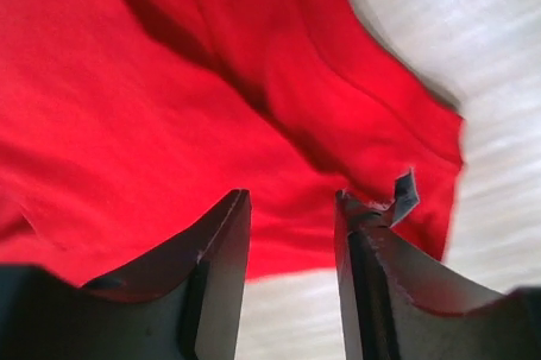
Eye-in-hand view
**Question:** gap between jaw tips and the red t-shirt located at <94, 76>? Tell me briefly.
**Answer:** The gap from the gripper tips to the red t-shirt located at <94, 76> is around 13.4cm.

